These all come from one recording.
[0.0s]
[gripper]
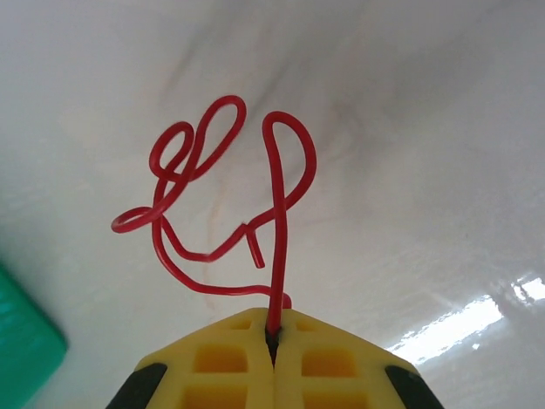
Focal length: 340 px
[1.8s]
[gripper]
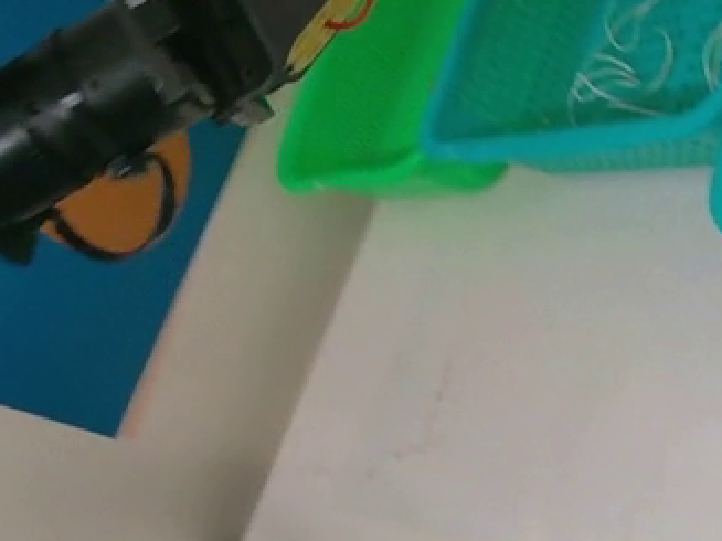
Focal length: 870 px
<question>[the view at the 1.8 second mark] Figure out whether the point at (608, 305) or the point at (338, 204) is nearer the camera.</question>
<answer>the point at (608, 305)</answer>
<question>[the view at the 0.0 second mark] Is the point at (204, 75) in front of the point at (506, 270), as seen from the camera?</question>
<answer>no</answer>
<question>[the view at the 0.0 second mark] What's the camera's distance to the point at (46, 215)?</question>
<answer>21.4 cm</answer>
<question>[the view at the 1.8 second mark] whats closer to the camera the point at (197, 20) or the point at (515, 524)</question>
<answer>the point at (197, 20)</answer>
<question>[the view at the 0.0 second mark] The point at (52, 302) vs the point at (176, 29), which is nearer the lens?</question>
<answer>the point at (176, 29)</answer>
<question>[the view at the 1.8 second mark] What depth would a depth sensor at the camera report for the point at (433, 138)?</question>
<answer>61.3 cm</answer>
